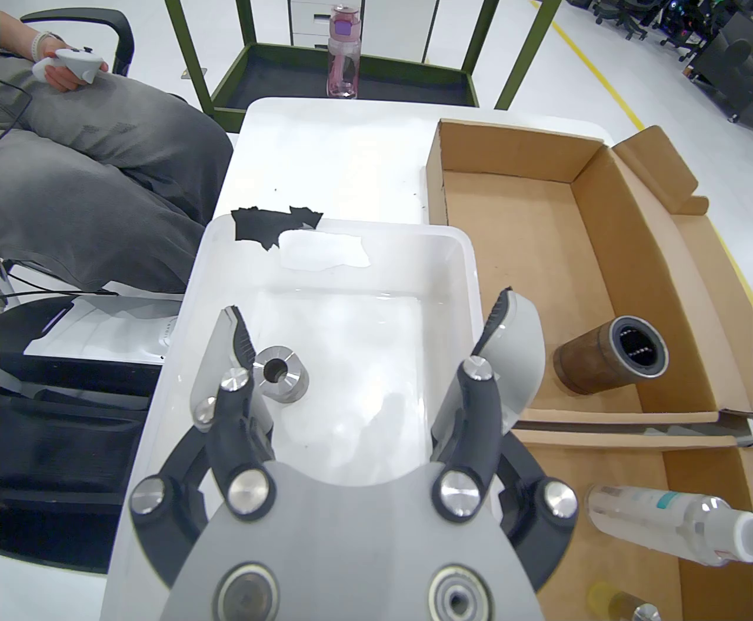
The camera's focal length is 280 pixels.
| the brown bearing_width | 5.2 cm |
| the brown bearing depth | 20.7 cm |
